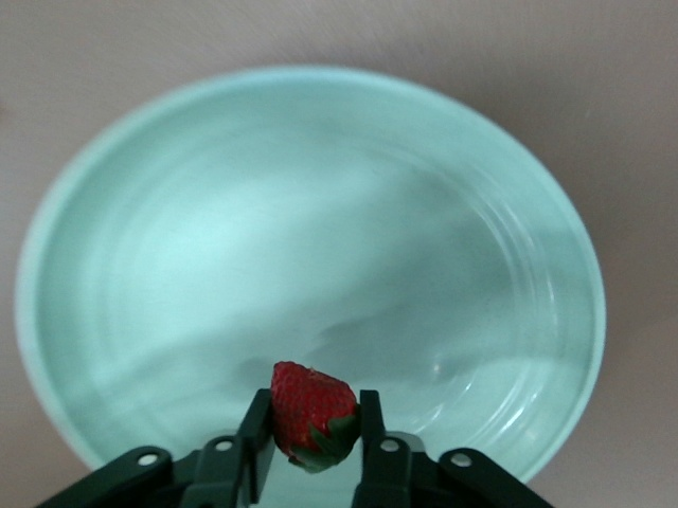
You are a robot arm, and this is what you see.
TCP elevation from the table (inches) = 0.7
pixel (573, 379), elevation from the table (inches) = 1.0
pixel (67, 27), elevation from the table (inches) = 0.0
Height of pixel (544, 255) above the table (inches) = 0.7
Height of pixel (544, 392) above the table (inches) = 0.8
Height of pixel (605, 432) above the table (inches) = 0.0
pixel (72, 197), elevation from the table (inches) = 1.1
